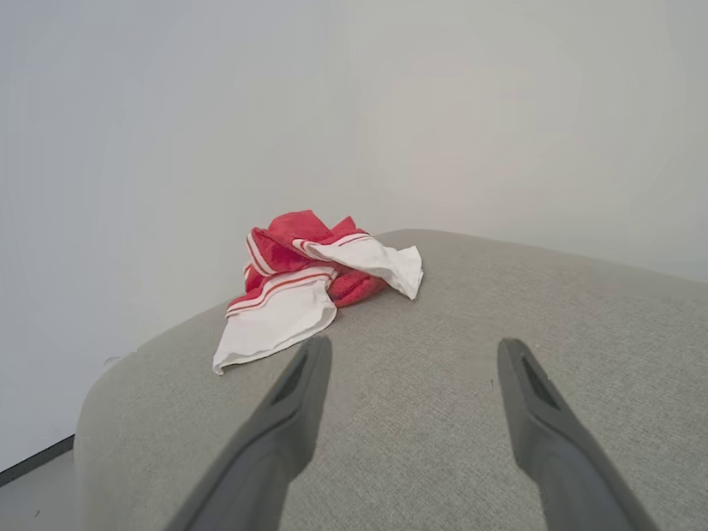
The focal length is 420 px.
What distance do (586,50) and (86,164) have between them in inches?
38.33

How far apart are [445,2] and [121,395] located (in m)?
0.679

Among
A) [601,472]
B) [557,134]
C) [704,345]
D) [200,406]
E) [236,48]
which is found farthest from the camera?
[236,48]

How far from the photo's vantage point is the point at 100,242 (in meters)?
1.010

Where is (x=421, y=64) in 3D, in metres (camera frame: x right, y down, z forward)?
(0.116, -0.345, 0.720)

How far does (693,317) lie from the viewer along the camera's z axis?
28.8cm

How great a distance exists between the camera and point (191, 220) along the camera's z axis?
3.518 feet

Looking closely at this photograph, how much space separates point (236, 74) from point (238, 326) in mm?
747

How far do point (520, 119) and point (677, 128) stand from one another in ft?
0.694

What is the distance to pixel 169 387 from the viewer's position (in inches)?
16.97

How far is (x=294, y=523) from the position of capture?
243 mm

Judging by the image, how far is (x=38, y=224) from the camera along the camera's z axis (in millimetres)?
955

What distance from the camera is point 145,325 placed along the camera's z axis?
3.577 ft

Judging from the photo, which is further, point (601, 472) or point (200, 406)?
point (200, 406)

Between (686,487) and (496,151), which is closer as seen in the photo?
(686,487)

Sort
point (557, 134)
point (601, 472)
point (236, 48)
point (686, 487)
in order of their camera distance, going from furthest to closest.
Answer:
point (236, 48) → point (557, 134) → point (686, 487) → point (601, 472)

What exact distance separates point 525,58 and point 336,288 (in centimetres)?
42.0

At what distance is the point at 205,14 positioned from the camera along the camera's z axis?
3.156ft

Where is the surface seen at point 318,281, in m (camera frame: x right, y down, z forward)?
(-0.037, 0.017, 0.449)

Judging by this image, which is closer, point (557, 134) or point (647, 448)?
point (647, 448)

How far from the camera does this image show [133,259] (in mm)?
1044

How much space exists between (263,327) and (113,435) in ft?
0.531

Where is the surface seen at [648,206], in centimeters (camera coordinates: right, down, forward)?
(37.7, -7.6, 49.8)
